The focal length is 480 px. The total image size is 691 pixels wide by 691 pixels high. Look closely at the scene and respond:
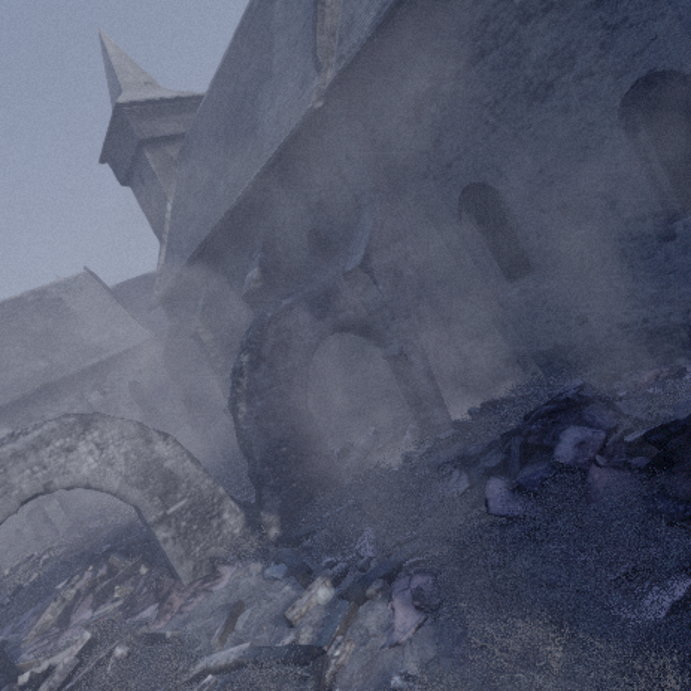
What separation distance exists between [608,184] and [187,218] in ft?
48.0

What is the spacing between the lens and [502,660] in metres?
3.69

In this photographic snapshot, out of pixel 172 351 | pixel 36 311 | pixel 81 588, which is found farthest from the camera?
pixel 36 311

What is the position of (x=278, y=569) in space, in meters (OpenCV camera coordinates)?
(-1.12, 3.71, 7.64)

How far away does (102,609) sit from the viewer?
378 inches

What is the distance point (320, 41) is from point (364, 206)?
3399mm

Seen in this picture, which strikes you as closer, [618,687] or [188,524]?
[618,687]

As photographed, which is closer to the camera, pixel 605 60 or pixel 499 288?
pixel 605 60

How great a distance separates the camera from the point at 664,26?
6445 mm

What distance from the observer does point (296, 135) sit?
10.4 metres

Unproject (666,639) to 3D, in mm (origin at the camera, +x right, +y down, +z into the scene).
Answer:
(2353, 2177, 3575)

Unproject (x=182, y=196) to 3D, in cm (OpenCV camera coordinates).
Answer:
(-672, -606, 1950)

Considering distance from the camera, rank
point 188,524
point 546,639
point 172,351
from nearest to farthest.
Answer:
point 546,639 < point 188,524 < point 172,351

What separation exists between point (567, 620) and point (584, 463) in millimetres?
2155

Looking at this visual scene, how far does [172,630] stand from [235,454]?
10.2 metres

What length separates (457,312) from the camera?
10.3 metres

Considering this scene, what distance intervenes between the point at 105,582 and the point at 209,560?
3.71 m

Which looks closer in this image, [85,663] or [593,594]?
[593,594]

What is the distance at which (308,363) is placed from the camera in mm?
9642

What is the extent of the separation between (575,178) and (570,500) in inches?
199

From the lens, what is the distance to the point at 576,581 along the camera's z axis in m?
4.15

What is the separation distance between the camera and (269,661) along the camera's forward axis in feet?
16.3

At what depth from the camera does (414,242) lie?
10.2 metres
